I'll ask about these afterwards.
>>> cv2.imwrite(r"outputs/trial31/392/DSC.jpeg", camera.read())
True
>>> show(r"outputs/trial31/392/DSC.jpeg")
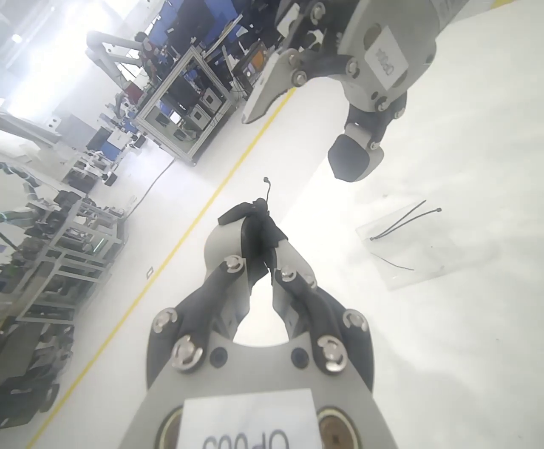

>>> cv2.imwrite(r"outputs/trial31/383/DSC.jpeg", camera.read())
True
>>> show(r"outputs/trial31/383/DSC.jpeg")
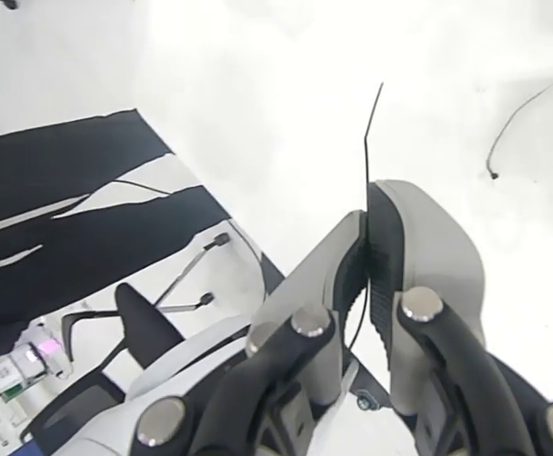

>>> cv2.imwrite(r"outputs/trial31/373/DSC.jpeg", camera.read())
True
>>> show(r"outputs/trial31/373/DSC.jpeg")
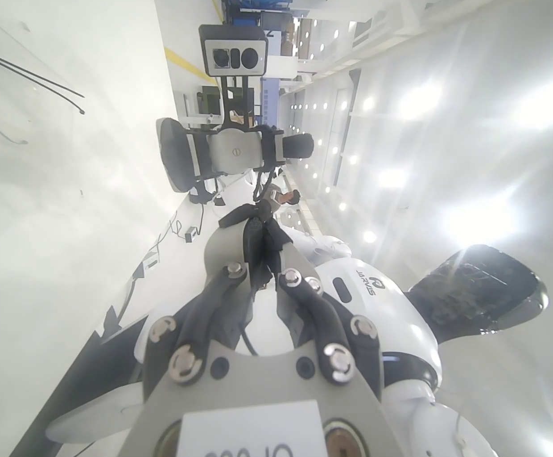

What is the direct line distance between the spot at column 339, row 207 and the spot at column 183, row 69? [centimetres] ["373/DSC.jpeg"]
~501 centimetres

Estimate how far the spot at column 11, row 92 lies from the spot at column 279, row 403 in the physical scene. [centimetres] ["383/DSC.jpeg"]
~328 centimetres

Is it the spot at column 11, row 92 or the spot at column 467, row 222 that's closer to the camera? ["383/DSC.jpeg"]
the spot at column 467, row 222

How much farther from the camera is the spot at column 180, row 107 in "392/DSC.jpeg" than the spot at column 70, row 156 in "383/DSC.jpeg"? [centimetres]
192 centimetres

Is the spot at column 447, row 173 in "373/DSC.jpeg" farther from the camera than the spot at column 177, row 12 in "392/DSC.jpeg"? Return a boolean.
true

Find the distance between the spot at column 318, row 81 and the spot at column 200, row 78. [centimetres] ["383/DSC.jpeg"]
~17 centimetres

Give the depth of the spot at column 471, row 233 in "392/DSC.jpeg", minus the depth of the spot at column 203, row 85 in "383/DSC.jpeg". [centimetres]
-22 centimetres

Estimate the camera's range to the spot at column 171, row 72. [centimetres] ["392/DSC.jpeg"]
~251 centimetres

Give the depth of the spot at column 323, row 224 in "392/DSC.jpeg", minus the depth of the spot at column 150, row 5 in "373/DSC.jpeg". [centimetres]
-10 centimetres

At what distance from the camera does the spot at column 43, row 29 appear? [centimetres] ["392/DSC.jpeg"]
~427 centimetres

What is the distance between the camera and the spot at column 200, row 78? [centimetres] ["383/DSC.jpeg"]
~48 centimetres

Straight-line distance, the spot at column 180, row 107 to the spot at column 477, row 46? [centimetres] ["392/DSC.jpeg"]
~328 centimetres

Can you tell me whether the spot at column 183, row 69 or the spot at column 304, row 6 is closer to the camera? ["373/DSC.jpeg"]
the spot at column 183, row 69

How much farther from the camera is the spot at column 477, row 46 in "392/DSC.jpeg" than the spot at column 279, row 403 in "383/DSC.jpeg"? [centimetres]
31 centimetres

